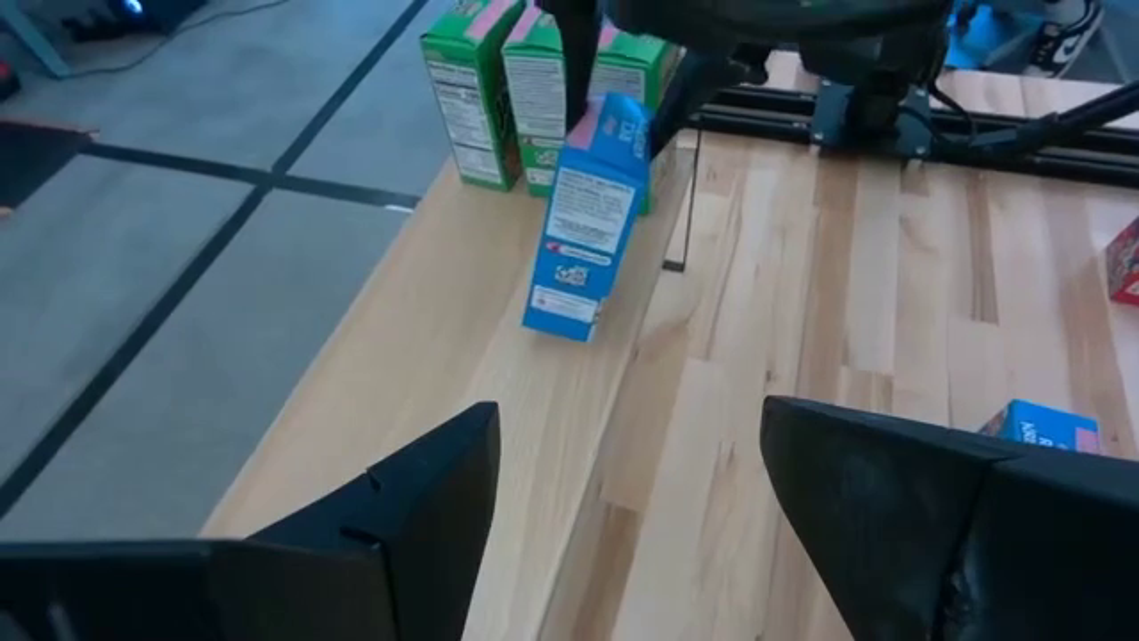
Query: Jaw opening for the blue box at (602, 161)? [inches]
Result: I'd say 1.7 in.
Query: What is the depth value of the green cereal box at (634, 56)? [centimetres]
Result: 33.2 cm or so.
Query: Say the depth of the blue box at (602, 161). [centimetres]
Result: Depth: 26.9 cm.
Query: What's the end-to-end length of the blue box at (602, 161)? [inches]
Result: close to 5.5 in
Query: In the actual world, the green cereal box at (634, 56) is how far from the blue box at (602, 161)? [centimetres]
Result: That's roughly 10.4 cm.
